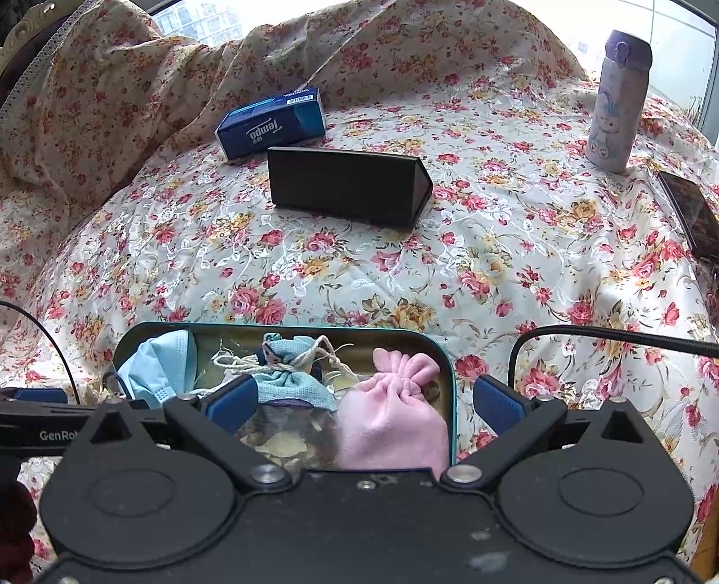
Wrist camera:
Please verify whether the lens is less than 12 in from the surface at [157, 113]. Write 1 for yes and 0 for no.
0
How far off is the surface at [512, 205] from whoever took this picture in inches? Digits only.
12.1
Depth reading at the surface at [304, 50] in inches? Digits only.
18.7
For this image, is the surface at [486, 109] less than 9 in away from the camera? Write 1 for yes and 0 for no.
0
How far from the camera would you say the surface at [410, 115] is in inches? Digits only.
18.3
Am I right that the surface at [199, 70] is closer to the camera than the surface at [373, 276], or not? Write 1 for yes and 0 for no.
0
